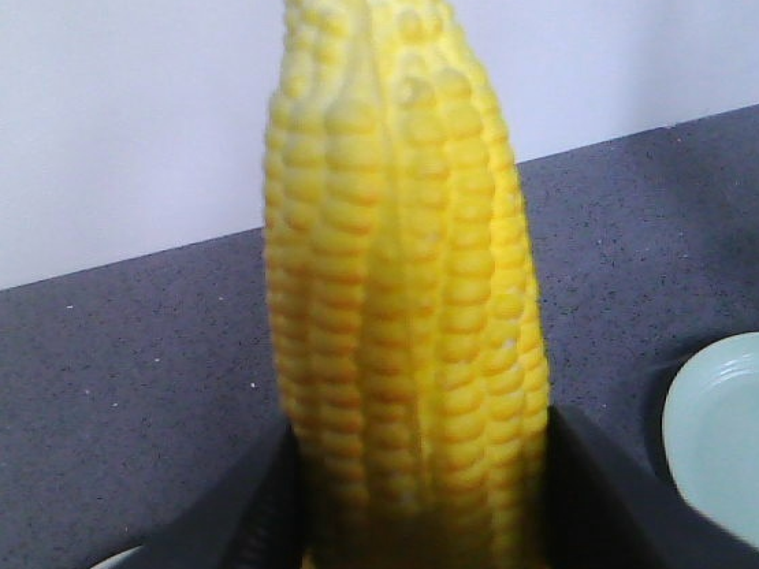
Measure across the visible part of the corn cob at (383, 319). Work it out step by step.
Physical size ≈ 3.9 cm
Edge pixels: (273, 333), (536, 302)
Size in the image = √((536 − 273)² + (333 − 302)²) = 265 px
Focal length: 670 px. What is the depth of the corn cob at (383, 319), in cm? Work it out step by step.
Distance from the camera = focal length × physical size ÷ size in the image = 670 × 3.9 ÷ 265 = 9.9 cm
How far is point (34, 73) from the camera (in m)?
0.403
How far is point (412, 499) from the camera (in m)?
0.094
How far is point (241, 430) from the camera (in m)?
0.450
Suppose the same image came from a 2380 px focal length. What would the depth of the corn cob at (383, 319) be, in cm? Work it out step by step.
Distance from the camera = focal length × physical size ÷ size in the image = 2380 × 3.9 ÷ 265 = 35.0 cm
